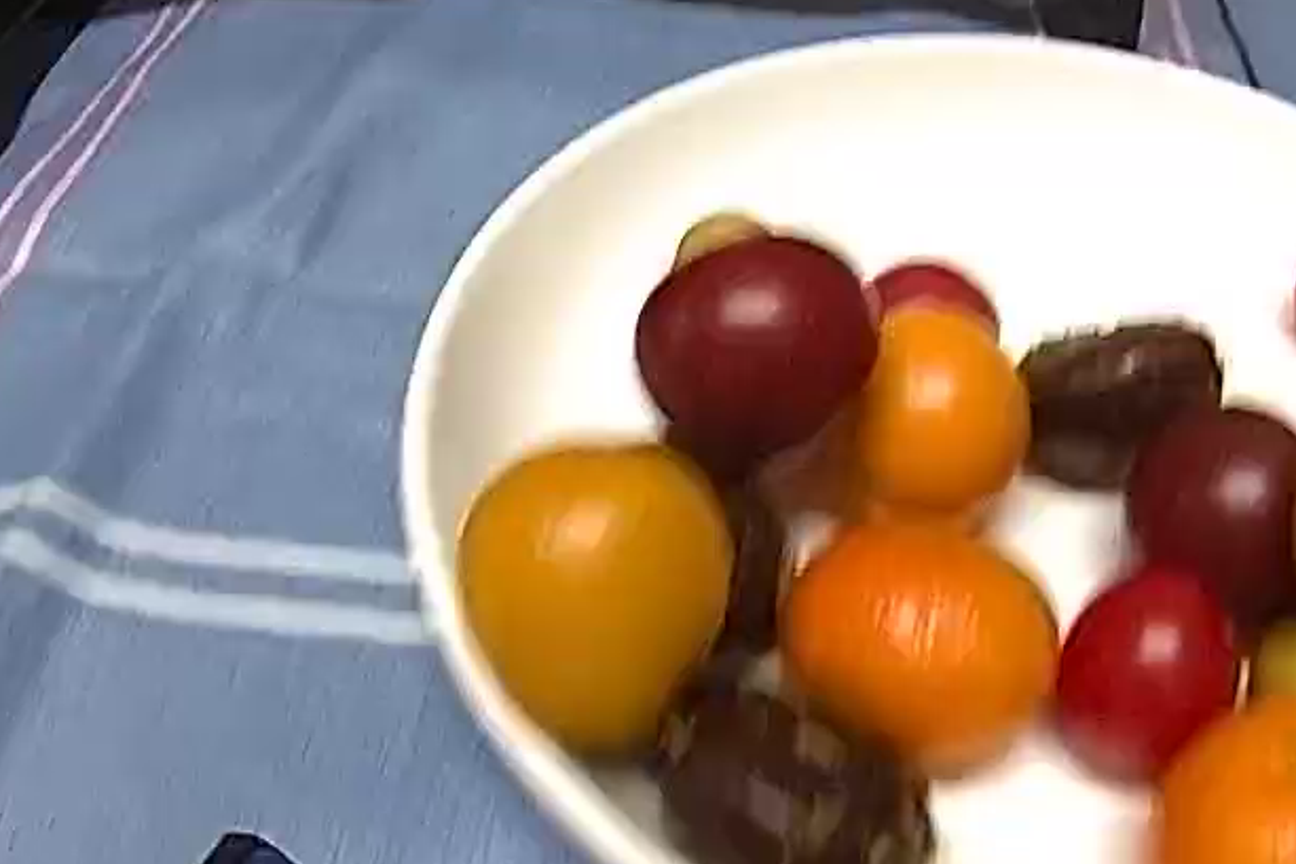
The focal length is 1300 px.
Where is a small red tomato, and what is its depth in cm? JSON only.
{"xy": [1149, 655], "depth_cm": 19.2}
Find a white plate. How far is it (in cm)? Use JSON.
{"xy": [1102, 189], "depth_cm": 31.3}
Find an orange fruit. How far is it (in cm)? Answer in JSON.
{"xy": [1278, 789], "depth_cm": 16.6}
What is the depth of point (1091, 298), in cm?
29.4
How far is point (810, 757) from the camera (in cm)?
17.1
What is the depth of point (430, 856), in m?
0.199
